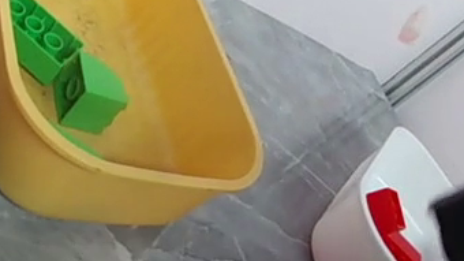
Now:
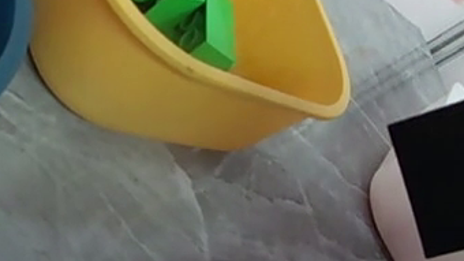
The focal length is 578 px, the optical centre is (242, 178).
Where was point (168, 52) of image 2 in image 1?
[81, 160]
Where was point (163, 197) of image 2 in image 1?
out of view
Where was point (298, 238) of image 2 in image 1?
out of view
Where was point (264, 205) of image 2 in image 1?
out of view
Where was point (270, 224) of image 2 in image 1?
out of view
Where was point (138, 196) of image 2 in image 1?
out of view
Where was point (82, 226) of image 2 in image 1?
out of view
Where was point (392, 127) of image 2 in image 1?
moved
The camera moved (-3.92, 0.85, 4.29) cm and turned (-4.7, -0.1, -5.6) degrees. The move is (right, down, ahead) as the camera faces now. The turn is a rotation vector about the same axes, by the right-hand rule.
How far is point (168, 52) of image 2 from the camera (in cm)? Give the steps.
Match in image 1: (81, 160)
Lens distortion: too large to triangulate
Estimated depth ≈ 18.3 cm
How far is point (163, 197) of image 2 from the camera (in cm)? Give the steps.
Match in image 1: out of view, so can't triangulate
Estimated depth ≈ 25.0 cm
